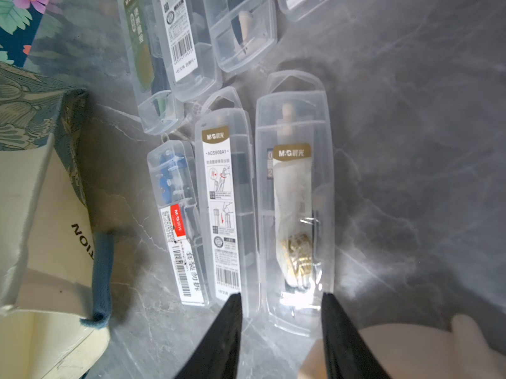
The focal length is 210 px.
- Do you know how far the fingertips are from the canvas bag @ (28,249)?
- approx. 19.7 centimeters
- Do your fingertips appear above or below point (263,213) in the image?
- below
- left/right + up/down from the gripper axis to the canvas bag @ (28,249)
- 18.6 centimeters to the left; 2.4 centimeters down
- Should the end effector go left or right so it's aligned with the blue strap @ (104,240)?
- left
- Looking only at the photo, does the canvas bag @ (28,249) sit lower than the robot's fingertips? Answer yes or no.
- no
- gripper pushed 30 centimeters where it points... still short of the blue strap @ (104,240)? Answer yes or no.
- no
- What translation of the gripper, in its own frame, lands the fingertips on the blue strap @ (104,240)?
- 20.8 centimeters to the left; 8.4 centimeters down; 13.9 centimeters forward
